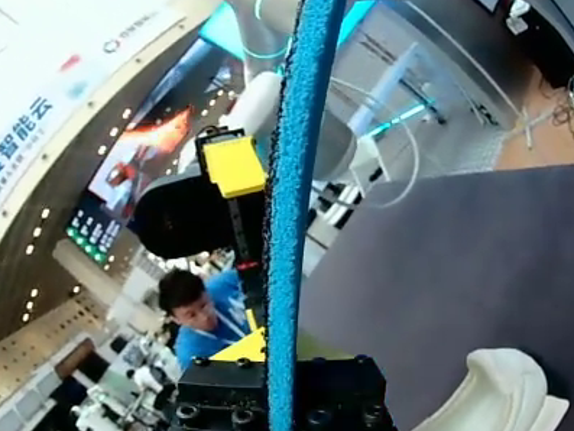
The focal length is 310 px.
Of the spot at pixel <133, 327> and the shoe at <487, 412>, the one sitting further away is the spot at pixel <133, 327>.
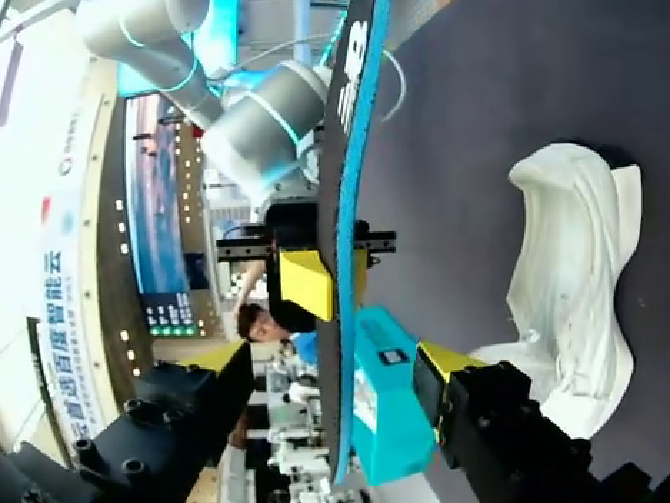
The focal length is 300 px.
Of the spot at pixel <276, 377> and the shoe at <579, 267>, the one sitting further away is the spot at pixel <276, 377>.
